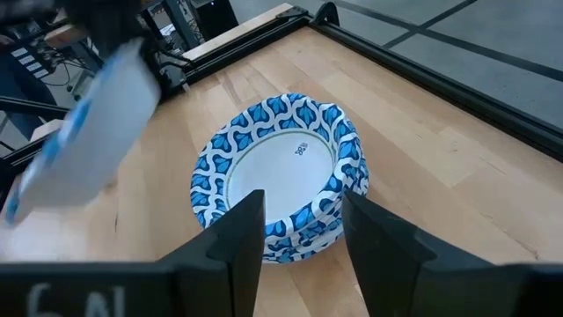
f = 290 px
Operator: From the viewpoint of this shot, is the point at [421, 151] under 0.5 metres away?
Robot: Yes.
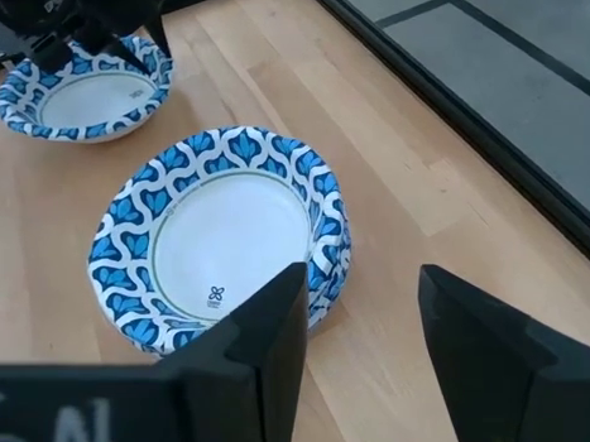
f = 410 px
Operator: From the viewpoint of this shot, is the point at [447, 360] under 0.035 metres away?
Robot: No.
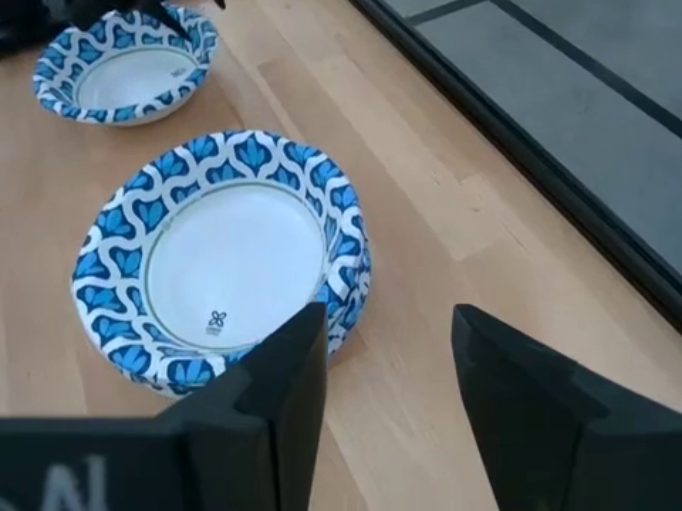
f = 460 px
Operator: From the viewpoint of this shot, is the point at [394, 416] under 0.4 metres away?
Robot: Yes.
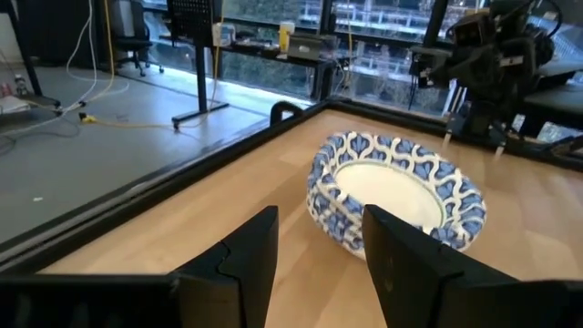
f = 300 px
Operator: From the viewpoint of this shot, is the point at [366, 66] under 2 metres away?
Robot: No.
